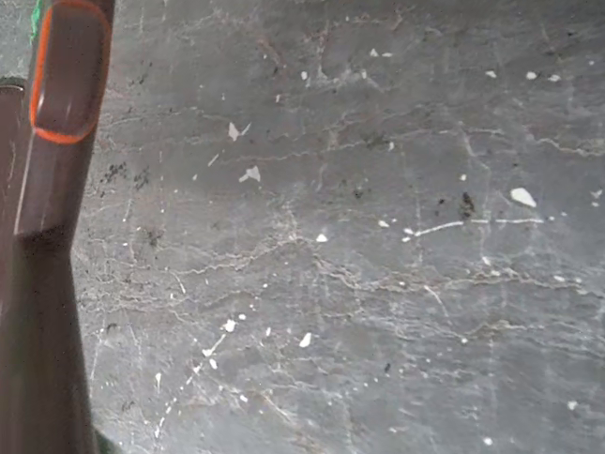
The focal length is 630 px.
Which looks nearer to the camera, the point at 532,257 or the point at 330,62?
the point at 532,257

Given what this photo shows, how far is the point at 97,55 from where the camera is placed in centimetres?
13.4

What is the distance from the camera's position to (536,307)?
29.8 cm

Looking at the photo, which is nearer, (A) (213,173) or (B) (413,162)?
(B) (413,162)

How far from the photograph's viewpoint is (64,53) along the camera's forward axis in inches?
5.14

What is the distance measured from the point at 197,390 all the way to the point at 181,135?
0.422 feet

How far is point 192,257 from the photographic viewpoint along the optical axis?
0.340m

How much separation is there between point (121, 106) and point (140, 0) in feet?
0.204

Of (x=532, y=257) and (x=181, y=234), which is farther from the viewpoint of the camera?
(x=181, y=234)

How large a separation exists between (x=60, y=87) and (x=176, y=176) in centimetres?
21.8

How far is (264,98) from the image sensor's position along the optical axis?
341mm

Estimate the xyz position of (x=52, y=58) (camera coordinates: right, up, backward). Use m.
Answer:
(-0.053, 0.035, -0.131)

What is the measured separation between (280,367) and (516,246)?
106mm

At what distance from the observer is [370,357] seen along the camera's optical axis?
0.310 metres

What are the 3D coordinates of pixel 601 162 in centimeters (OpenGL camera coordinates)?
(10.2, 2.3, -30.0)

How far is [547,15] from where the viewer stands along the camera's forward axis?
0.312 m

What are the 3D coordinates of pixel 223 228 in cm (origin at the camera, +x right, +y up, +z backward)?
(-4.1, -0.1, -33.7)

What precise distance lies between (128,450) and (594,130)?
0.245 metres

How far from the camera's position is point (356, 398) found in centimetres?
30.9

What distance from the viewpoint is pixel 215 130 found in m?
0.346
